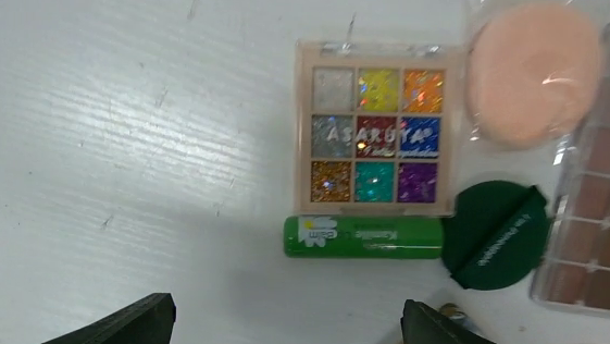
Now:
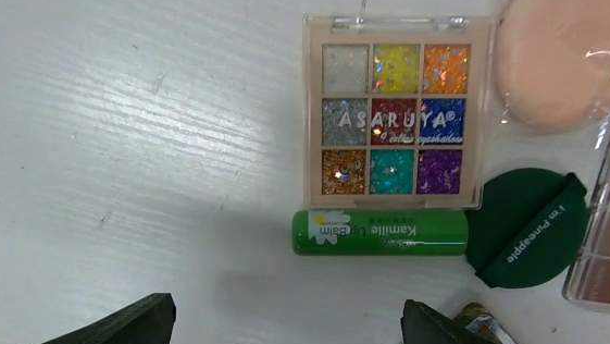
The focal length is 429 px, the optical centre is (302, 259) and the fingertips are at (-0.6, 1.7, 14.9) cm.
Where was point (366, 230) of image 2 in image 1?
[351, 235]
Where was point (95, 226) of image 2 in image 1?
[97, 229]
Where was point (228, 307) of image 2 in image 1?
[223, 307]
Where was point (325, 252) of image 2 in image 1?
[314, 254]
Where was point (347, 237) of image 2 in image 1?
[334, 241]
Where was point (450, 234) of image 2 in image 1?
[428, 239]
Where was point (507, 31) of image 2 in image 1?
[476, 59]
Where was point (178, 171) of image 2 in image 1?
[178, 178]
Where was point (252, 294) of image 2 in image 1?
[246, 294]
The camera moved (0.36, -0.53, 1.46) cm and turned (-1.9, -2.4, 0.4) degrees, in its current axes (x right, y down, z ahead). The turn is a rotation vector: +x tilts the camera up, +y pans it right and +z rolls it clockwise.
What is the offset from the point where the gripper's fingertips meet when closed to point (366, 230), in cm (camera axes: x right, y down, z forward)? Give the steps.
Same point in image 1: (351, 235)
Lens distortion: small
Without the rotation = (351, 235) rotated by (1.9, 2.4, -0.4) degrees = (369, 220)
Parallax in y = 220 - 230 = -10 px
Pixels from centre = 220 - 259 = -39 px
Depth = (focal length · move down - pixels from centre · move ahead) / parallax = (429 · (-0.53) - (-39) · 1.46) / (-10) = (-227.37 - (-56.94)) / (-10) = -170.43 / (-10) = 17.0 cm
Right of the camera = (x - centre x) · depth / focal length = (366 - 302) · 17.0 / 429 = 2.5 cm
Down from the camera = (y - centre y) · depth / focal length = (230 - 259) · 17.0 / 429 = -1.1 cm
Offset = (right, down, depth) - fingertips = (2.5, -1.1, 17.0) - (-0.6, 1.7, 14.9) = (3.1, -2.8, 2.1) cm
Between the fingers? no
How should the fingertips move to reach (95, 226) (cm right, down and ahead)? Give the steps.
Same point in image 1: (97, 229)
Lens distortion: small
Without the rotation = (97, 229) rotated by (1.9, 2.4, -0.4) degrees = (118, 217)
Parallax in x = 118 - 95 = 23 px
Pixels from centre = 118 - 302 = -184 px
Depth = (focal length · move right - pixels from centre · move ahead) / parallax = (429 · 0.36 - (-184) · 1.46) / 23 = (154.44 - (-268.64)) / 23 = 423.08 / 23 = 18.4 cm
Right of the camera = (x - centre x) · depth / focal length = (95 - 302) · 18.4 / 429 = -8.9 cm
Down from the camera = (y - centre y) · depth / focal length = (226 - 259) · 18.4 / 429 = -1.4 cm
Offset = (right, down, depth) - fingertips = (-8.9, -1.4, 18.4) - (-0.6, 1.7, 14.9) = (-8.3, -3.1, 3.5) cm
Between the fingers? no
